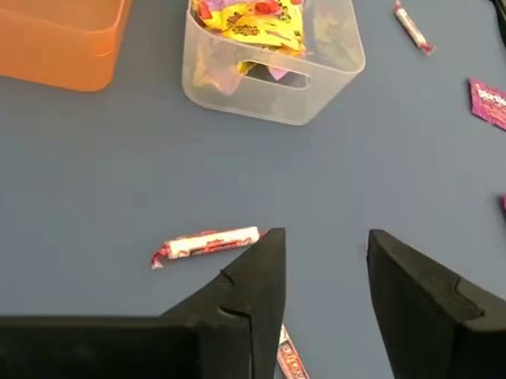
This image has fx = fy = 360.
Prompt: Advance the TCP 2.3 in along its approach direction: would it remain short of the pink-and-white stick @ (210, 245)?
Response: yes

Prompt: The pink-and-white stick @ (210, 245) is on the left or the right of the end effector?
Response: left

